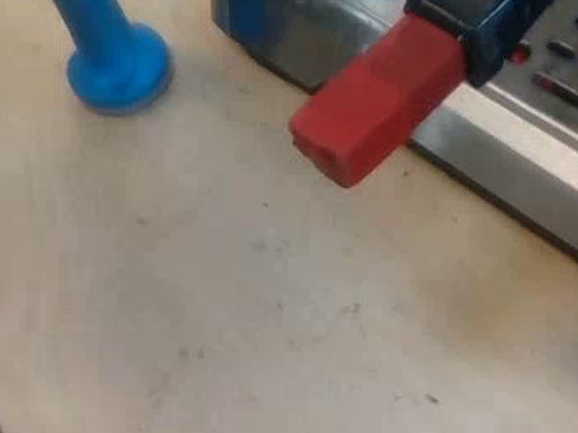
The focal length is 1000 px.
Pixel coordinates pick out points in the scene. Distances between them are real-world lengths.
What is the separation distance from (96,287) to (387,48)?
0.214 metres

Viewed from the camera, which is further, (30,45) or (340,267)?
(30,45)

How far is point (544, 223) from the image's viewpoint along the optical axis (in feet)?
1.242

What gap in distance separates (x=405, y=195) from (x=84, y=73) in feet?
0.566

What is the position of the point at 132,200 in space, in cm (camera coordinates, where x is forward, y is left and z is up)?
(46.6, 7.2, 0.7)

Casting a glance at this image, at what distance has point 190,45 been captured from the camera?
0.517 meters

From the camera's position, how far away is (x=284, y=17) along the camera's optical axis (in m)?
0.445

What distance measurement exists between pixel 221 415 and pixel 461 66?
0.598 ft

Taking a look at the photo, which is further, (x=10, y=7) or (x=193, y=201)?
(x=10, y=7)

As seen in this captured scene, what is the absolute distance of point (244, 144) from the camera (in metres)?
0.470

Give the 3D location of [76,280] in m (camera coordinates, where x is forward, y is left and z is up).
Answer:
(0.445, 0.093, -0.028)

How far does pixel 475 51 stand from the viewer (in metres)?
0.268

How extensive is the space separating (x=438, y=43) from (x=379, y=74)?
0.018 meters

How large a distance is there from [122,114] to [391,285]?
0.560 feet

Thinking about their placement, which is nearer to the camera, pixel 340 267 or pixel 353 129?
pixel 353 129

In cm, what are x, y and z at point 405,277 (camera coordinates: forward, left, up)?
(40.8, -4.8, -2.5)

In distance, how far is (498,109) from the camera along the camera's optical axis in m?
0.380

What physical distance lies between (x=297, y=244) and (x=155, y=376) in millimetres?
82

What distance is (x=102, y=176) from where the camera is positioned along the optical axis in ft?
1.569

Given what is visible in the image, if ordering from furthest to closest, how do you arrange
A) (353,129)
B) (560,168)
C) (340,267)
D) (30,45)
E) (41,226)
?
(30,45) → (41,226) → (340,267) → (560,168) → (353,129)

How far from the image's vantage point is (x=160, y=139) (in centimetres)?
48.4

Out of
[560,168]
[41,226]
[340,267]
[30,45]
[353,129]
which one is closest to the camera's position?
[353,129]

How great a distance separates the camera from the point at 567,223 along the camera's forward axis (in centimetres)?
36.8
